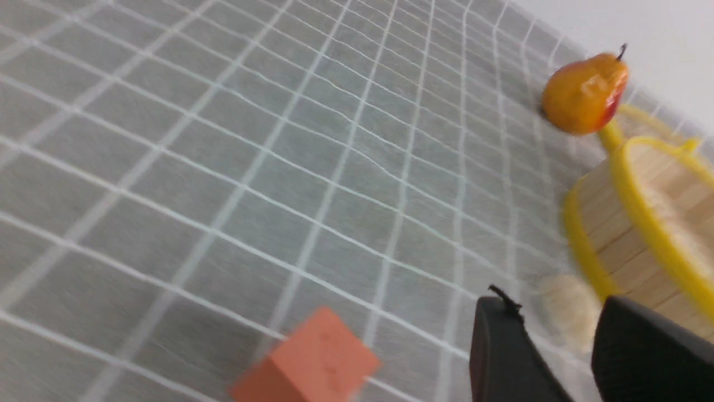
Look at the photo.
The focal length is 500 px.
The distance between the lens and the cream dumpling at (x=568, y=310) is 34 centimeters.
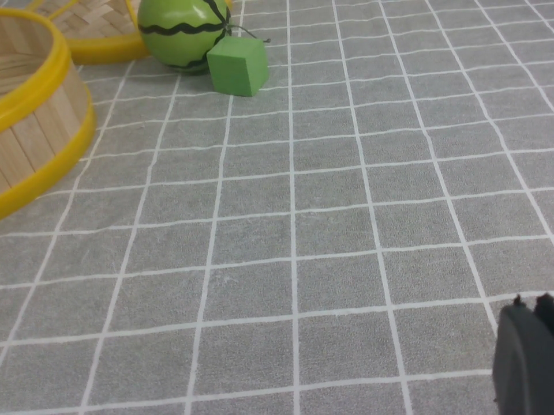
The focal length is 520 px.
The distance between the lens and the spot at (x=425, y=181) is 32 centimeters.
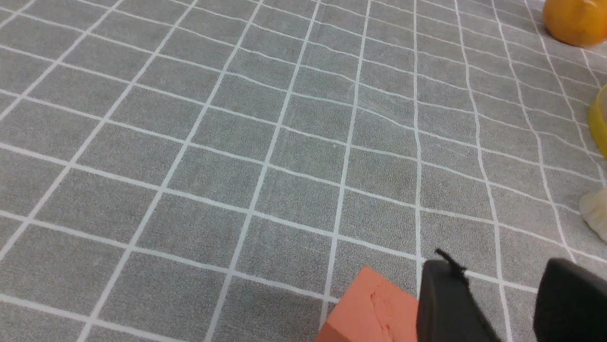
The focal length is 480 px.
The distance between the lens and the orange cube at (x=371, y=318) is 20 centimeters.
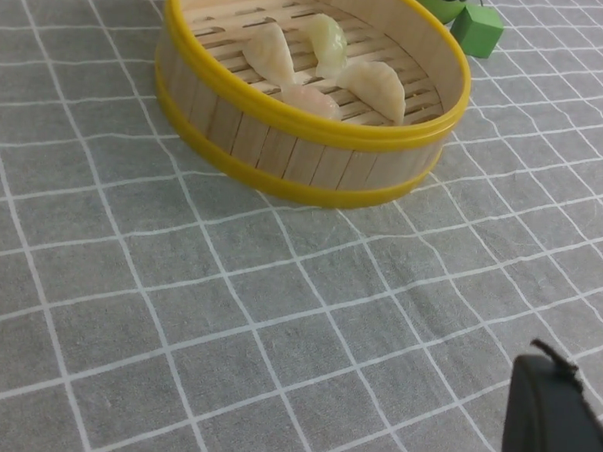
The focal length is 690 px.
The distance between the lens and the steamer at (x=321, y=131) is 42 centimeters.
